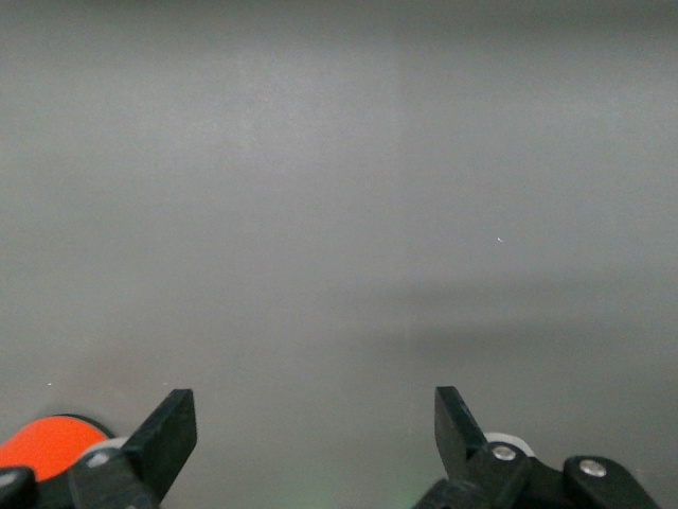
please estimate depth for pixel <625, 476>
9.6 centimetres.

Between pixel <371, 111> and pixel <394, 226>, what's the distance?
15.9 centimetres.

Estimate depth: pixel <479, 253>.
58.6 centimetres.

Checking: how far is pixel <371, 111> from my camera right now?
55.4 centimetres.

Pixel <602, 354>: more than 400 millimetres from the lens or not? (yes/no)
Yes.

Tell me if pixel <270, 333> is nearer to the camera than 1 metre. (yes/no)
Yes.

